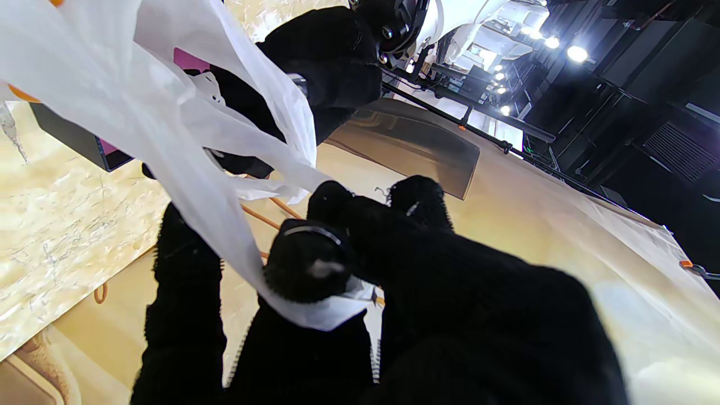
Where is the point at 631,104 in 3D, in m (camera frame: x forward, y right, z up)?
(2.407, 2.267, 0.762)

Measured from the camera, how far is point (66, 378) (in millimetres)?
315

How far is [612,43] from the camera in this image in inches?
100.42

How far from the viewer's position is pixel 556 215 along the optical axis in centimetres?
72.1

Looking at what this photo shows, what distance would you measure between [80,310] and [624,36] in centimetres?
365.2

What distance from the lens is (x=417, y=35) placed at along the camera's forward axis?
0.673 feet

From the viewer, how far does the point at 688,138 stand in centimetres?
207.3

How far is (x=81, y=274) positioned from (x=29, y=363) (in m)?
0.098

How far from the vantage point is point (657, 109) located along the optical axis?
7.405 feet

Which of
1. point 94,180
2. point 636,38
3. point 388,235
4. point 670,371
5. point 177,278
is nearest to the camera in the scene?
point 388,235

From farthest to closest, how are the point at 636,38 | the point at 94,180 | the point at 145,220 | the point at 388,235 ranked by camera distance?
the point at 636,38 → the point at 145,220 → the point at 94,180 → the point at 388,235

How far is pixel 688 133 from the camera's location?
2.077m

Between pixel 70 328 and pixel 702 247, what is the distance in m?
3.018

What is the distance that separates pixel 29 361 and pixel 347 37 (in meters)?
0.453

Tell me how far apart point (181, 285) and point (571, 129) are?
137.48 inches

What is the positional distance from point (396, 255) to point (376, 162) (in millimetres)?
687

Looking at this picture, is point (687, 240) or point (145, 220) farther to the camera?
point (687, 240)

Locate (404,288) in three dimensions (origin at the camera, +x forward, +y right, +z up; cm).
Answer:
(6.5, 1.2, -1.9)

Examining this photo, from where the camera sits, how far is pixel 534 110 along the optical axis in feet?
9.986

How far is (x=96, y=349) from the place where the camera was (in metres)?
0.344

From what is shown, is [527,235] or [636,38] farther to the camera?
[636,38]

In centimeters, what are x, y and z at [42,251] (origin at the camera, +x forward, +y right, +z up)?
(29.7, -29.8, -5.0)

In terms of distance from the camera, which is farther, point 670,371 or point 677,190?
point 677,190
